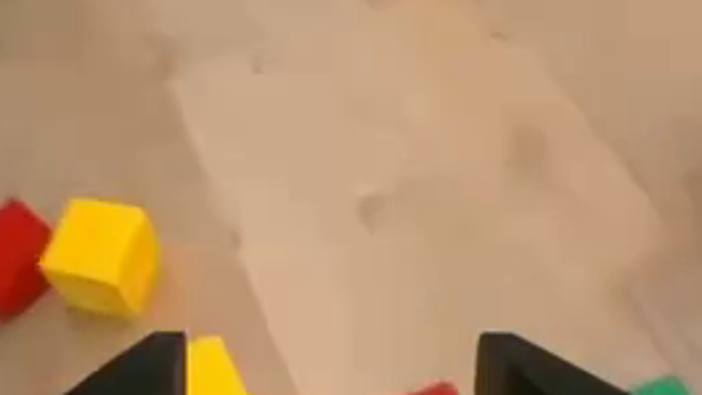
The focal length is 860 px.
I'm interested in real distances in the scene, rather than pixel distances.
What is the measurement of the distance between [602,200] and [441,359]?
8.4cm

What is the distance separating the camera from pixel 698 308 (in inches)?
11.41

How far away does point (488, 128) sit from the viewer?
1.110ft

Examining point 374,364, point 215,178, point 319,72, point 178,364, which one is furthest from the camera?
point 319,72

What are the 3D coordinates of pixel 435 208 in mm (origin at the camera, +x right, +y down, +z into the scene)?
(30, 4, 320)

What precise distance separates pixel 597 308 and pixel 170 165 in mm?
169

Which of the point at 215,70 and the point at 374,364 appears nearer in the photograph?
the point at 374,364

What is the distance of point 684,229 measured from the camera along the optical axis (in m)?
0.306

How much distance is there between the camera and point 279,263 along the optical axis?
31.3cm

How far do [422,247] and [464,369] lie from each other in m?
0.048

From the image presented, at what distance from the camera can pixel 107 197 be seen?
33.7 cm

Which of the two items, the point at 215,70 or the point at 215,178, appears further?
the point at 215,70

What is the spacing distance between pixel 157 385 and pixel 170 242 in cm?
24.3

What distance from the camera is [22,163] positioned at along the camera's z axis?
353 millimetres

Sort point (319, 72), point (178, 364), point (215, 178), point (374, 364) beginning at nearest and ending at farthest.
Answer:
point (178, 364), point (374, 364), point (215, 178), point (319, 72)

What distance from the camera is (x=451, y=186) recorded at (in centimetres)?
32.5

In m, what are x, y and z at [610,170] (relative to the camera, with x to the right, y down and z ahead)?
(0.092, -0.009, 0.322)

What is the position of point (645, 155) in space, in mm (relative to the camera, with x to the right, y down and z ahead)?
(105, -15, 325)

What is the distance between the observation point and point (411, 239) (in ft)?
1.030

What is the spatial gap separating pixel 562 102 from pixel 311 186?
0.335ft

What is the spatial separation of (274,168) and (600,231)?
0.122 m

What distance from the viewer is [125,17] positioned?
15.57 inches

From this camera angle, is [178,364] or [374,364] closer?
[178,364]
